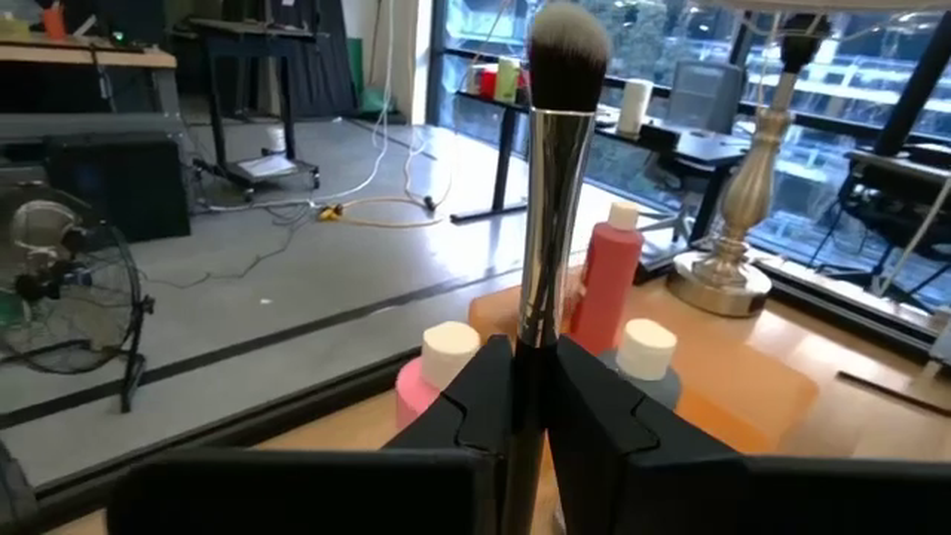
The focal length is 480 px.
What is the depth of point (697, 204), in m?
2.616
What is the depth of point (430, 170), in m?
3.906
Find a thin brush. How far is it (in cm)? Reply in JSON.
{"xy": [569, 43], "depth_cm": 6.9}
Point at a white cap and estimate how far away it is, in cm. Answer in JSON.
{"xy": [648, 344], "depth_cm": 24.6}
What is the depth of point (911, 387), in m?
0.523
